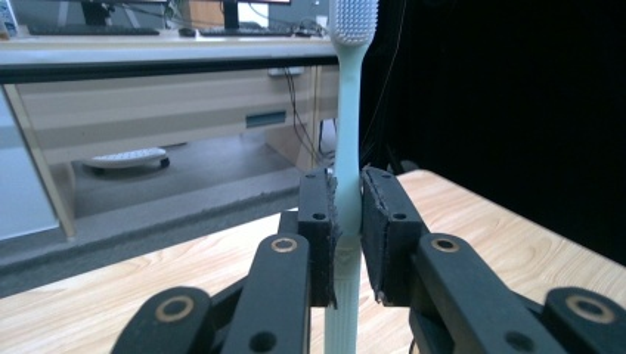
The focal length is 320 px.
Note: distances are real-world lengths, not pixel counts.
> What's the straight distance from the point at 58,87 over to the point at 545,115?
Approx. 167.3 cm
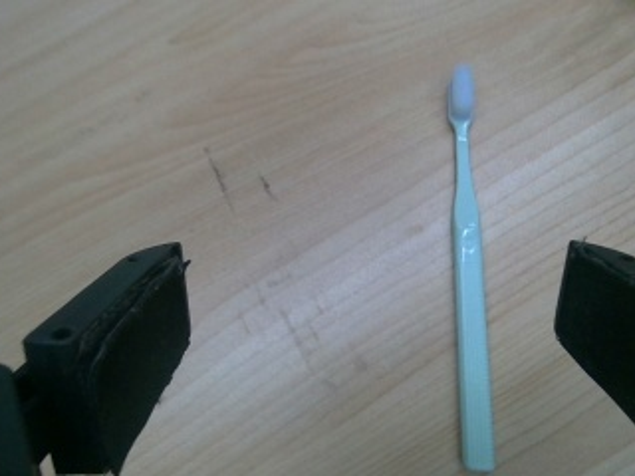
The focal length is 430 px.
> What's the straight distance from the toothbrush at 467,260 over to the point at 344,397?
Approx. 8.3 cm
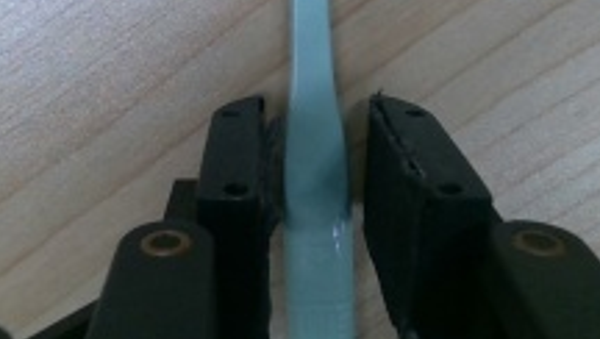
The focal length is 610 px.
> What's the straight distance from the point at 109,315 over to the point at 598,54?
Approx. 9.4 cm
